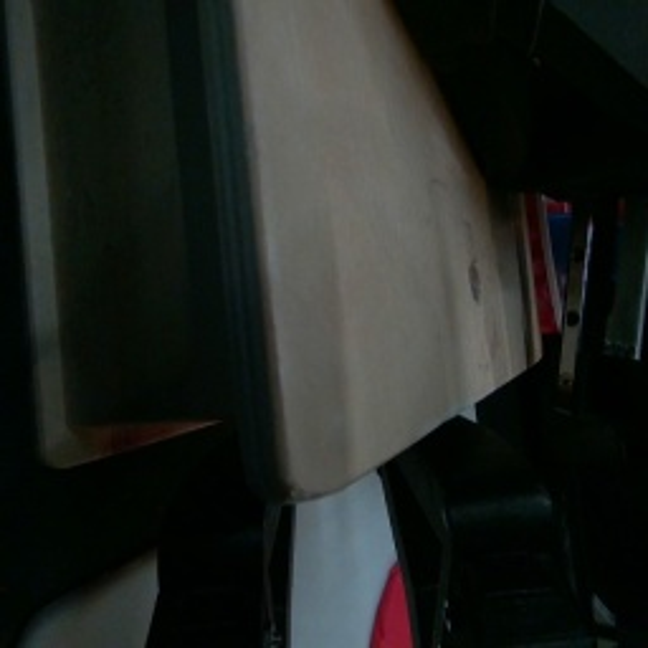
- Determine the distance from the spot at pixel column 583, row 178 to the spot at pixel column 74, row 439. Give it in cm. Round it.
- About 17 centimeters.
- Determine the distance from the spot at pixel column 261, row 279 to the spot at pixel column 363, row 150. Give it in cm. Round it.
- About 3 centimeters.
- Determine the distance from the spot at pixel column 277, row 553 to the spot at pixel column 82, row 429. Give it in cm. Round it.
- About 7 centimeters.
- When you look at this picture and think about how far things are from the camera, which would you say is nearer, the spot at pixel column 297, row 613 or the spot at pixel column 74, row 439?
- Going with the spot at pixel column 74, row 439.
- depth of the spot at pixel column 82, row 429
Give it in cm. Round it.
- 12 centimeters.
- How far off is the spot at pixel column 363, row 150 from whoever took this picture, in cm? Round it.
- Roughly 7 centimeters.
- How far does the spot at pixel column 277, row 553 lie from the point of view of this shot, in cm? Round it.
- About 10 centimeters from the camera.
